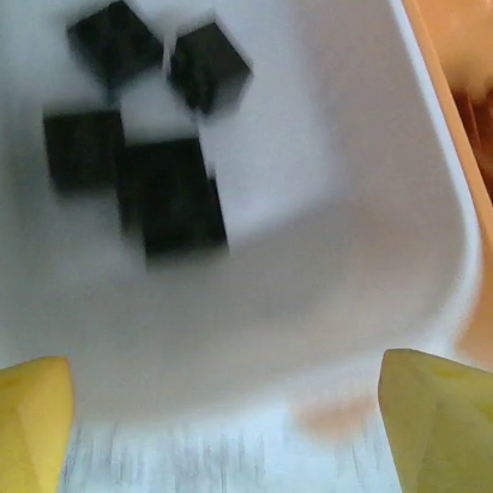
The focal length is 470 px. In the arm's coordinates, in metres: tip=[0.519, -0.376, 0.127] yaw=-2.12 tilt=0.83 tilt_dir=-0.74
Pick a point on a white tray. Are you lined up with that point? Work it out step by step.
White tray: pixel (406, 229)
Where the gripper would land if it went straight down: (175, 379)
Offset right in the image ≈ 0.083 m
Offset up in the image ≈ 0.053 m
Image right, in the arm's axes = (cos(yaw), sin(yaw)) = (cos(-2.12), sin(-2.12)) = (-0.522, -0.853)
Image up, in the arm's axes = (-sin(yaw), cos(yaw)) = (0.853, -0.522)
Move = offset right · image right + offset up · image up = 0.083 · (-0.522, -0.853) + 0.053 · (0.853, -0.522) = (0.002, -0.098) m
Goal = tip + move = (0.519, -0.376) + (0.002, -0.098) = (0.521, -0.474) m
Distance to move = √(0.002² + (-0.098)²) = 0.098 m
Lined up (within 0.02 m)? 0.098 ≥ 0.02, so no
